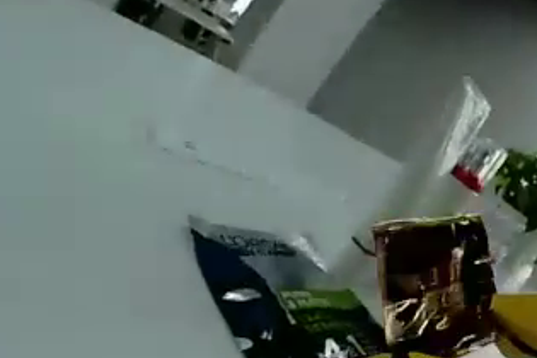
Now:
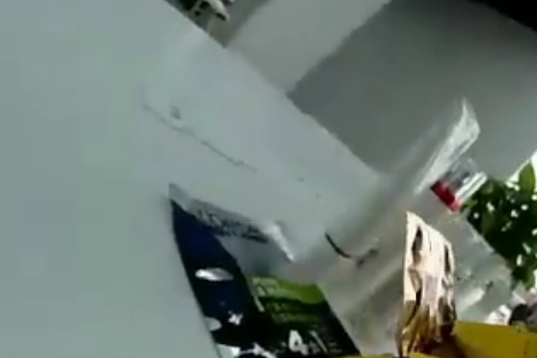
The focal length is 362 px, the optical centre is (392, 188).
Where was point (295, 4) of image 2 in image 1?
[297, 16]
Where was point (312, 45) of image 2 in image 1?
[322, 53]
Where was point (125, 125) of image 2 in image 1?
[159, 188]
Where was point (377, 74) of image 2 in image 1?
[391, 69]
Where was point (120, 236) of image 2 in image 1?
[186, 317]
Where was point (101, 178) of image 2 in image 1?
[150, 256]
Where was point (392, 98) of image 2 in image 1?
[411, 90]
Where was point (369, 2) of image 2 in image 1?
[369, 1]
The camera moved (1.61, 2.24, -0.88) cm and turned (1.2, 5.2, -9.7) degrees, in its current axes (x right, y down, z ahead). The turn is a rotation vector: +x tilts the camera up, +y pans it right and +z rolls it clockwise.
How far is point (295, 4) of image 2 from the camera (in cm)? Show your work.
Same point in image 1: (297, 16)
Lens distortion: too large to triangulate
Estimated depth: about 208.8 cm
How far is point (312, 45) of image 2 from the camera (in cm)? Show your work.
Same point in image 1: (322, 53)
Lens distortion: too large to triangulate
Estimated depth: about 235.6 cm
